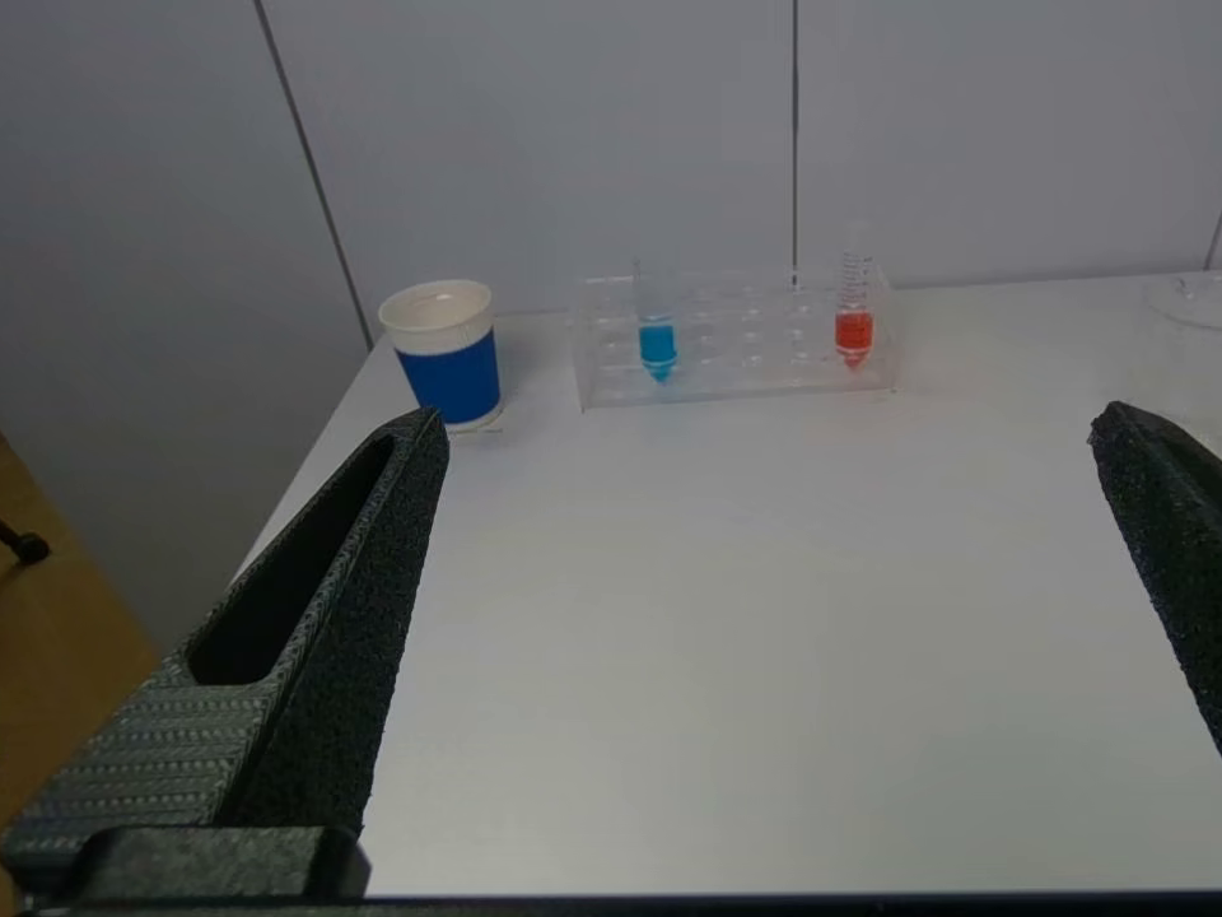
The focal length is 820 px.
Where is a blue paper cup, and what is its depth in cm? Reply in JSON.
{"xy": [435, 313], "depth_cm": 56.6}
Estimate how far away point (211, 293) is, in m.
0.774
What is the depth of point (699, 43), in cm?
63.4
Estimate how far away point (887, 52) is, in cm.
64.1
